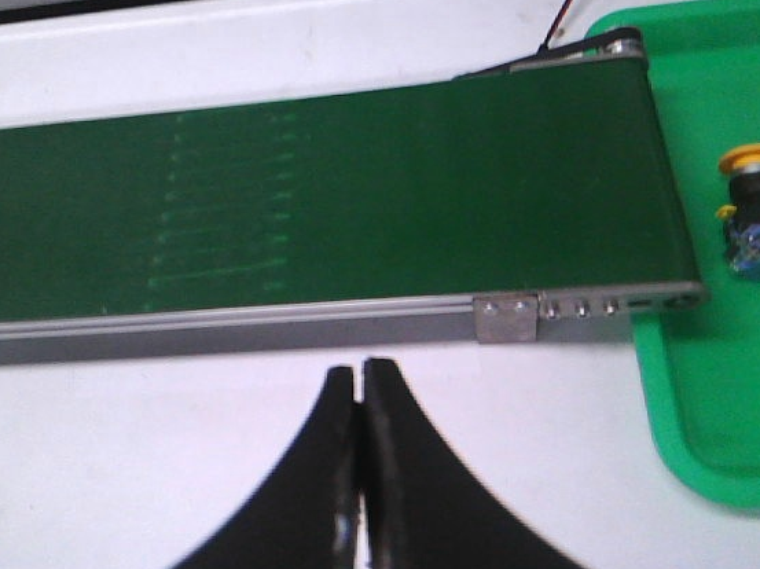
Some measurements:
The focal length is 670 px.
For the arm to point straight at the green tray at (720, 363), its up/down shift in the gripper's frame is 5 inches down.
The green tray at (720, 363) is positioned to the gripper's right.
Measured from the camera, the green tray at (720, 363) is 15 inches away.
